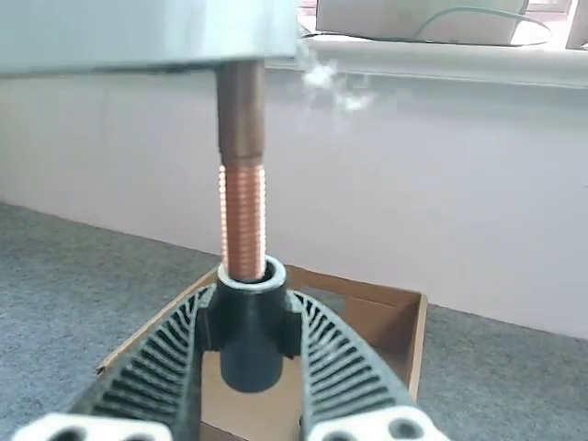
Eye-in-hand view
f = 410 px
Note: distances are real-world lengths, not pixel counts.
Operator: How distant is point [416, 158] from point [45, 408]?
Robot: 38.6 cm
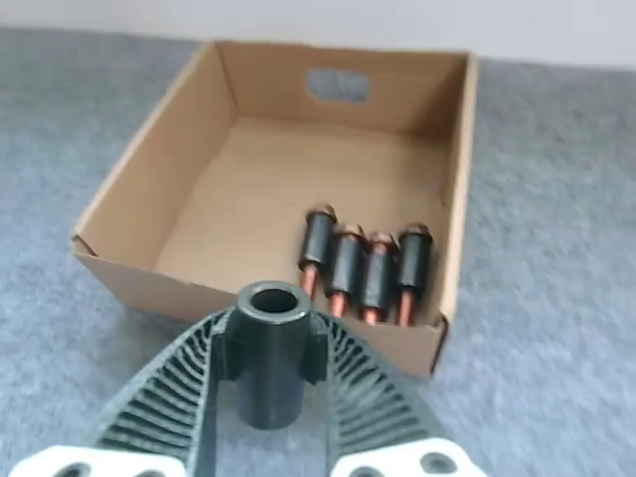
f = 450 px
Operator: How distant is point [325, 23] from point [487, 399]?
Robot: 34.5 cm
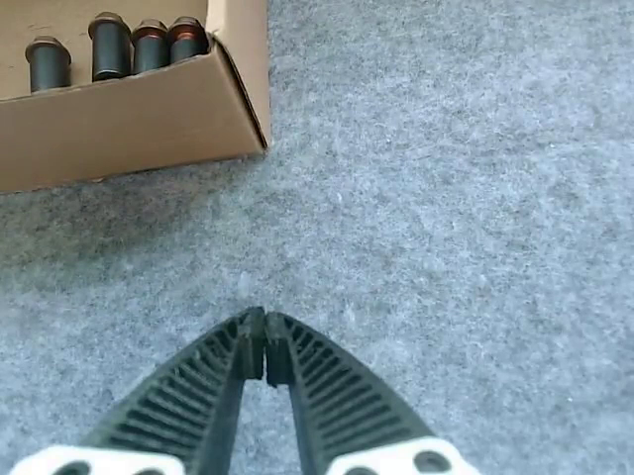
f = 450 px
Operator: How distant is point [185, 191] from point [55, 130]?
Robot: 5.4 cm
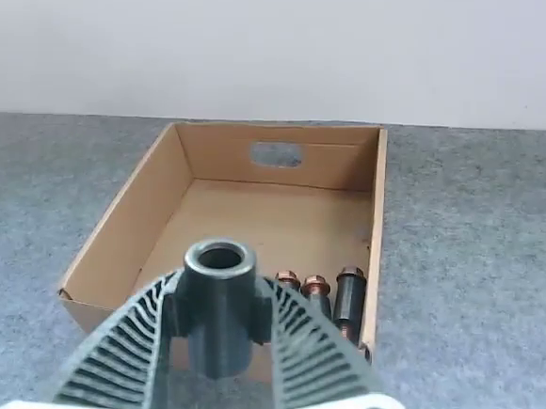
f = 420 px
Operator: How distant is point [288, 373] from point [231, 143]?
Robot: 32.1 cm
